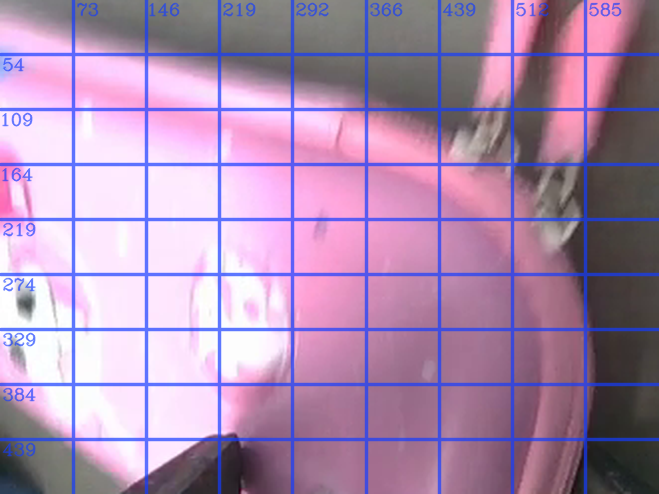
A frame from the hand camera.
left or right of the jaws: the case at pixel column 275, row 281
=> Left.
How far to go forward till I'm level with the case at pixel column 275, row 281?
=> 1.0 centimetres.
